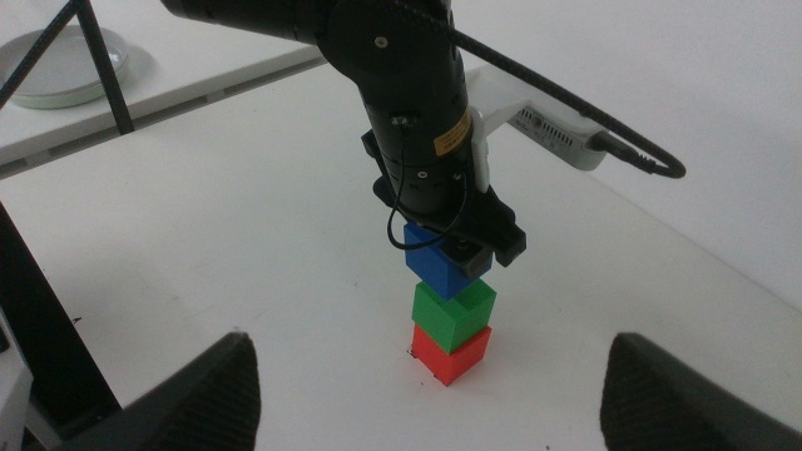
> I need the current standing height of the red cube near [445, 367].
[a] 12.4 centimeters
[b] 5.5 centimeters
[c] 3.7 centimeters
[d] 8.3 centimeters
[b]
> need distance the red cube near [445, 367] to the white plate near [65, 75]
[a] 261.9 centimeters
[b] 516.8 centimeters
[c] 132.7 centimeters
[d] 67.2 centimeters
[d]
